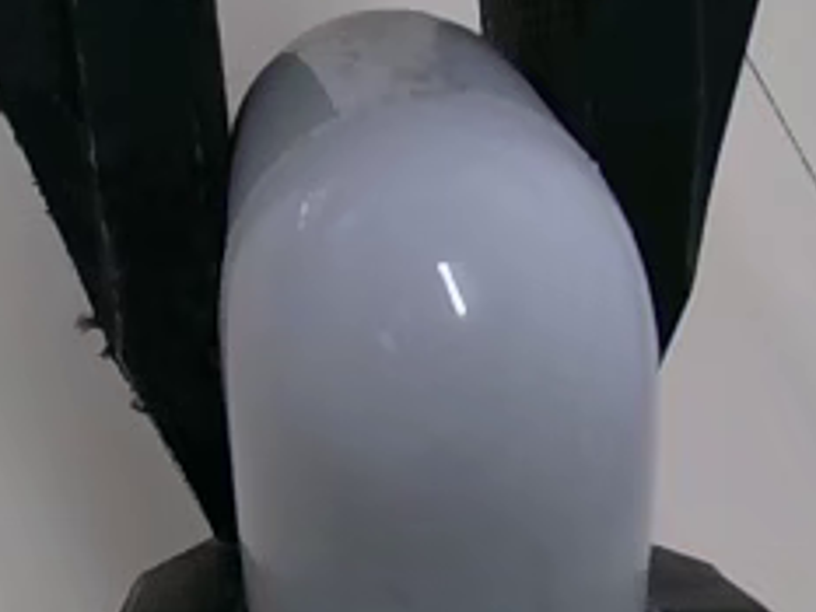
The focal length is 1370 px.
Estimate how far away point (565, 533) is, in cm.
6.5
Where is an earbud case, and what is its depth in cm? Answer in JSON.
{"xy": [439, 606], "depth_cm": 6.5}
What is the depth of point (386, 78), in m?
0.072
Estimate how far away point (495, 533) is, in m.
0.064
